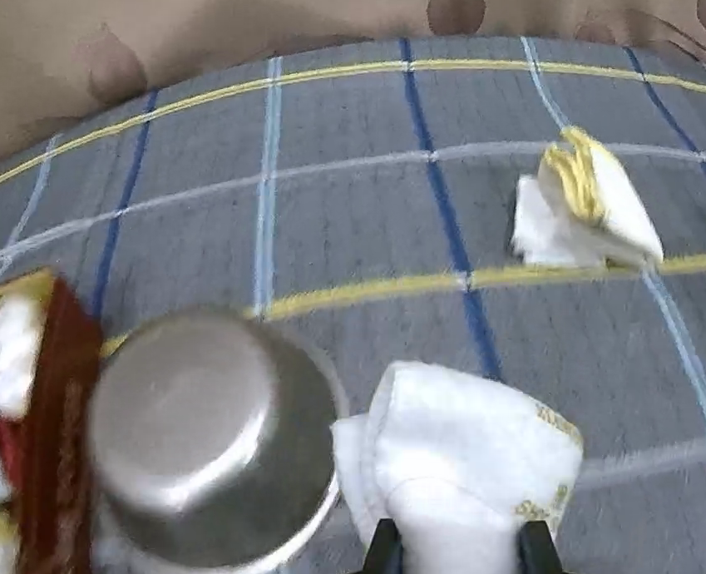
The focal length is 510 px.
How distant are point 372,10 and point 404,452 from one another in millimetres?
389

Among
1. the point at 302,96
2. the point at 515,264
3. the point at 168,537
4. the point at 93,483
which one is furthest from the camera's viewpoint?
the point at 302,96

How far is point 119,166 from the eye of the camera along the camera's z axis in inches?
14.26

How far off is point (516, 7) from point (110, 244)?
366mm

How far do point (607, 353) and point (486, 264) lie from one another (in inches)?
3.06

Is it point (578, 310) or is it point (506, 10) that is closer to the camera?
point (578, 310)

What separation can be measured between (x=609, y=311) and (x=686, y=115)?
0.26m

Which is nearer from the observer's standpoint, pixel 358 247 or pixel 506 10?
pixel 358 247

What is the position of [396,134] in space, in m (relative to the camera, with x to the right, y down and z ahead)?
(0.026, -0.106, 0.342)

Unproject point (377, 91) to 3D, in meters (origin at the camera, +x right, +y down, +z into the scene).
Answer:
(0.012, -0.152, 0.375)

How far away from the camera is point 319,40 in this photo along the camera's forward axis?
0.40m

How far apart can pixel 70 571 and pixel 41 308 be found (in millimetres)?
131

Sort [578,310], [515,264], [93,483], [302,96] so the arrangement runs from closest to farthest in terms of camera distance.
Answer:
[93,483] < [578,310] < [515,264] < [302,96]

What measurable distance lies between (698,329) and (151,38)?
1.449ft

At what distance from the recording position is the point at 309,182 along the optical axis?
0.32m

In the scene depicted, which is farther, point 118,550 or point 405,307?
point 405,307

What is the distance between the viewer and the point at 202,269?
0.28 meters

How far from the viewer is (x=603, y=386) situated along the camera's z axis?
20.7cm

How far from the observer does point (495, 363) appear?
0.727 feet

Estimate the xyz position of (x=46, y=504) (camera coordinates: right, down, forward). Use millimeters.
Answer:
(-132, 78, 170)

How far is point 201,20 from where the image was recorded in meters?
0.36

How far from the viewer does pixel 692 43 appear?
0.41 meters

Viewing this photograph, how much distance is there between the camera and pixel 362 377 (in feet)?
0.74
